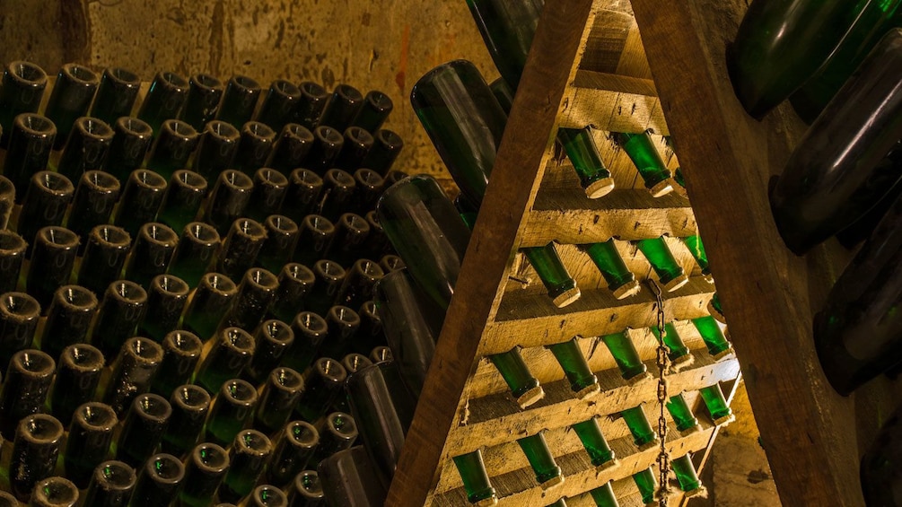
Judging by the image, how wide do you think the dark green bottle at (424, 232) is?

0.09 m.

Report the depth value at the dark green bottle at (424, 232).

1.86 m.

